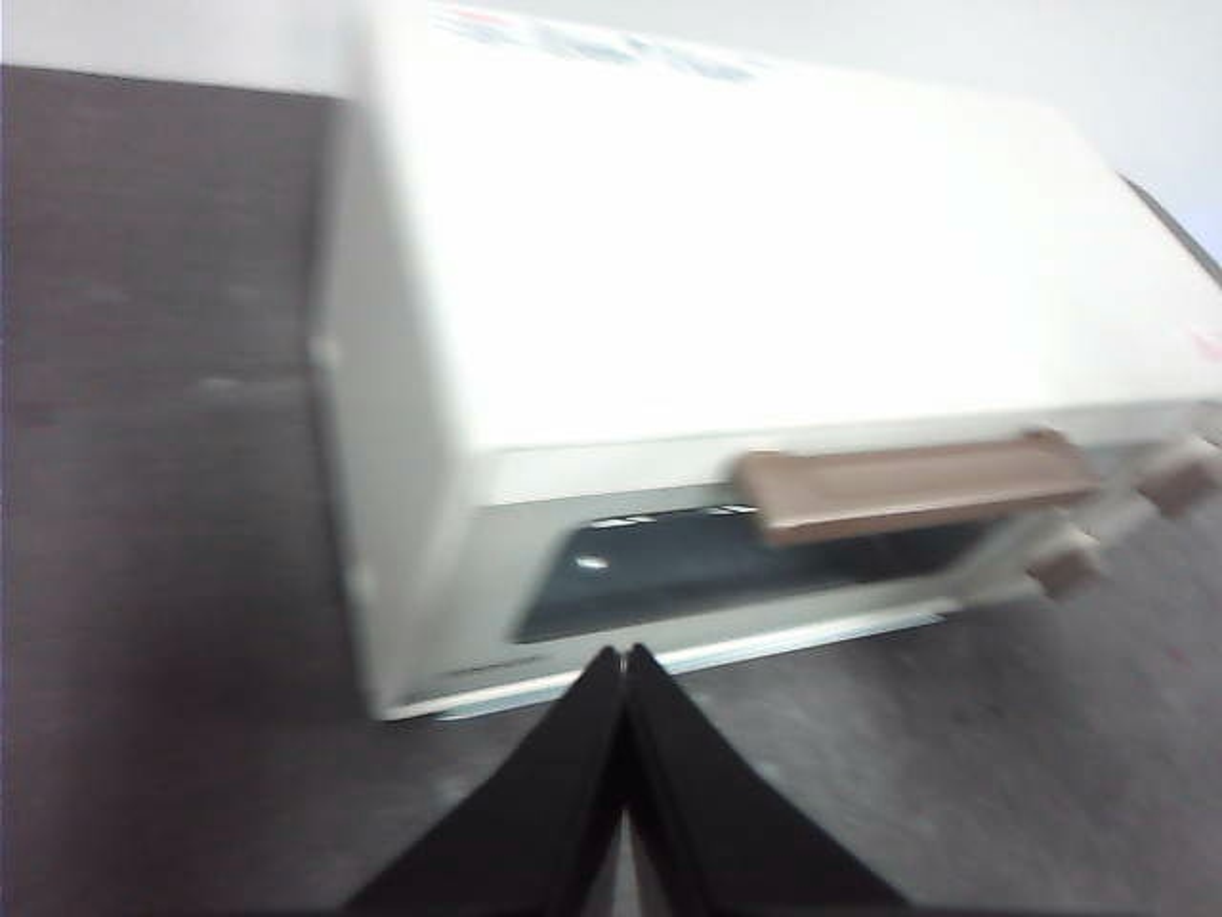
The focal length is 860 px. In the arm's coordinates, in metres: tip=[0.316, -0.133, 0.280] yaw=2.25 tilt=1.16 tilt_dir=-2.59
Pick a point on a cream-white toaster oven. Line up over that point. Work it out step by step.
Cream-white toaster oven: at (762, 344)
Going straight down, the gripper lands: below the image
Offset right in the image ≈ 0.053 m
Offset up in the image ≈ 0.142 m
Image right, in the arm's axes = (cos(yaw), sin(yaw)) = (cos(2.25), sin(2.25)) = (-0.628, 0.778)
Image up, in the arm's axes = (-sin(yaw), cos(yaw)) = (-0.778, -0.628)
Move = offset right · image right + offset up · image up = 0.053 · (-0.628, 0.778) + 0.142 · (-0.778, -0.628) = (-0.144, -0.048) m
Goal = tip + move = (0.316, -0.133) + (-0.144, -0.048) = (0.172, -0.181) m
Length of the move = √((-0.144)² + (-0.048)²) = 0.152 m
Already lined up (within 0.02 m)? 0.152 ≥ 0.02, so no
